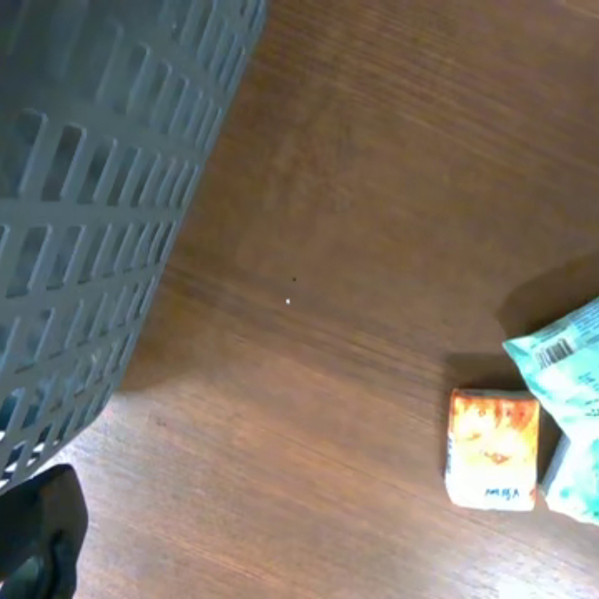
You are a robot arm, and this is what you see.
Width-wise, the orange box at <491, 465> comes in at 5.6cm.
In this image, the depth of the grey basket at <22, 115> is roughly 16.3cm.
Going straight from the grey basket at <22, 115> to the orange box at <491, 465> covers 30.9cm.
